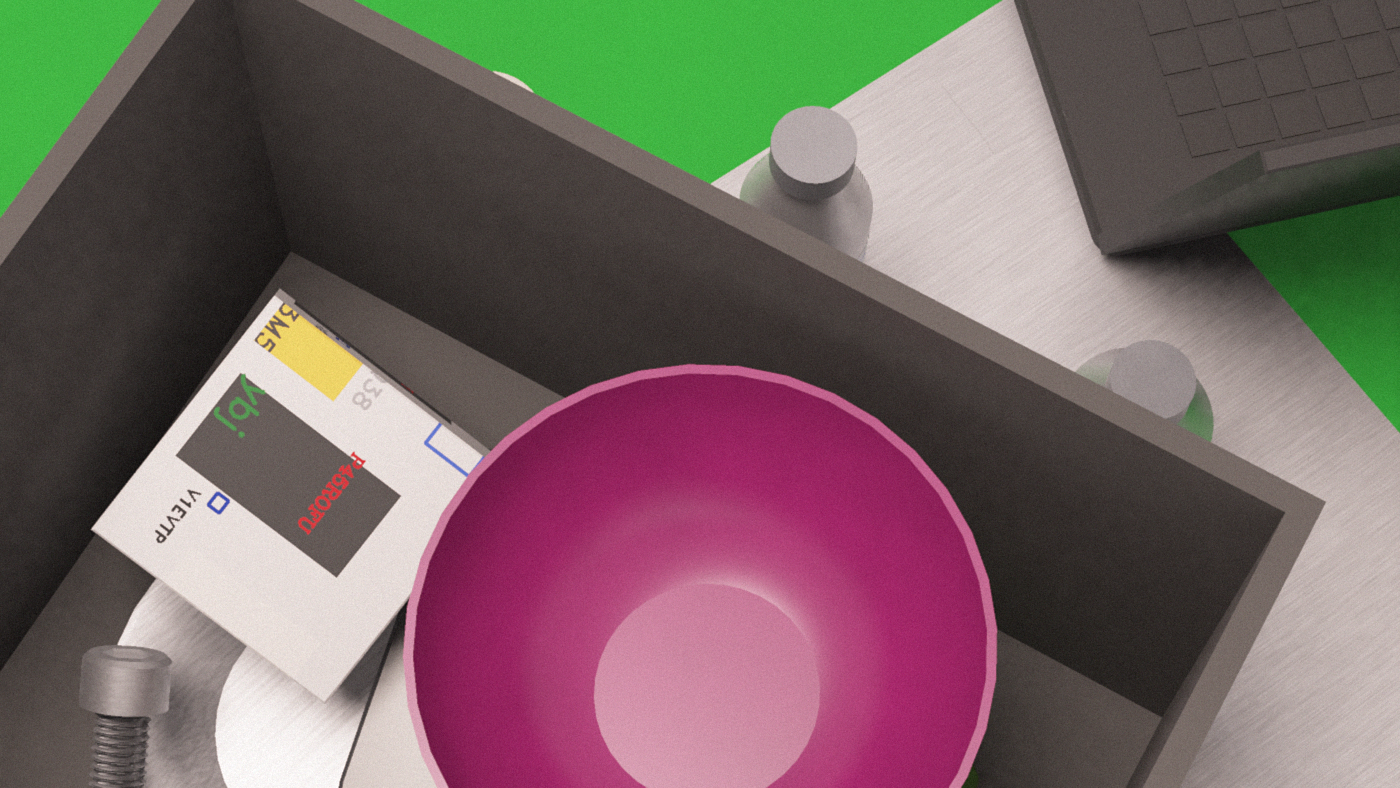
Depth comparison between the surface at x=486, y=682 and the surface at x=1211, y=393: which is farther?

surface at x=1211, y=393

Find the depth of the surface at x=67, y=353. I need it in meters. Leave out the unit.

0.992

What's nearer the camera in this picture, the box at x=295, y=496 or the surface at x=931, y=117?

box at x=295, y=496

How far away from the viewer does the surface at x=633, y=362 sit (meters)? Leave out the unit.

1.061

